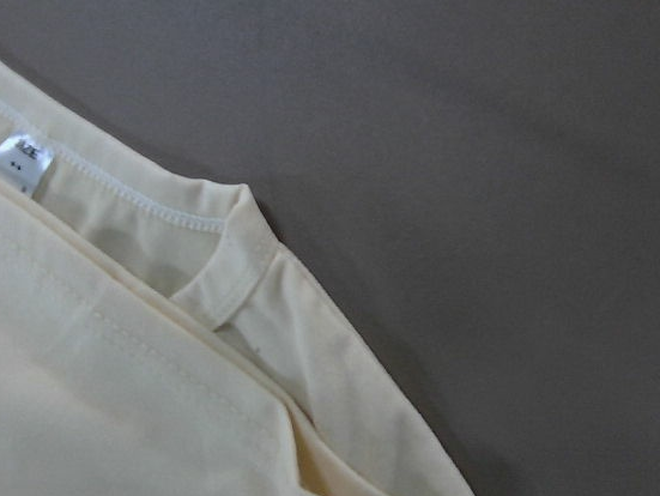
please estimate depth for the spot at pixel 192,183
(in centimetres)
About 18.2 centimetres from the camera.
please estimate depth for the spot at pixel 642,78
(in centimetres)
About 15.5 centimetres from the camera.
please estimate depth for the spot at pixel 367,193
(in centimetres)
About 17.4 centimetres from the camera.
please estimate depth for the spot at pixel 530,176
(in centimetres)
About 16.4 centimetres from the camera.
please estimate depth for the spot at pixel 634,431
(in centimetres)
About 15.9 centimetres from the camera.
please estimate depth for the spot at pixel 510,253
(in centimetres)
About 16.6 centimetres from the camera.
